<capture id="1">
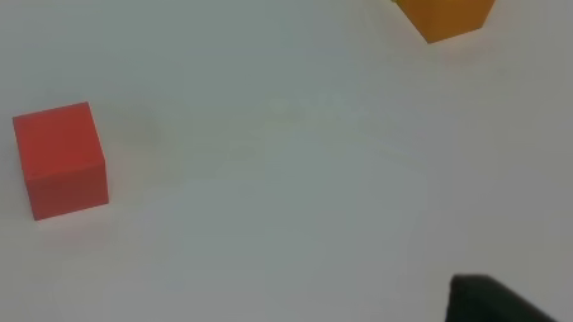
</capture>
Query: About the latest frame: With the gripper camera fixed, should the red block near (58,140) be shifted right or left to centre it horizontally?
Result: right
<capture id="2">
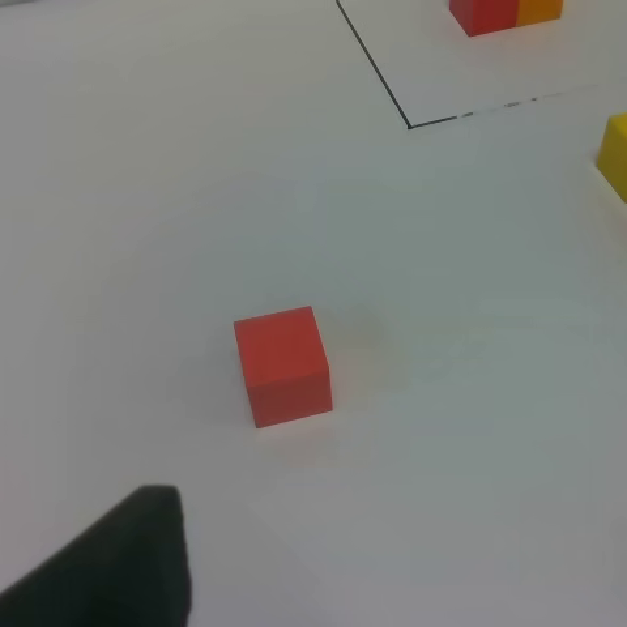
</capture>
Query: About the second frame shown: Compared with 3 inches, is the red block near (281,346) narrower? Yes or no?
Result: yes
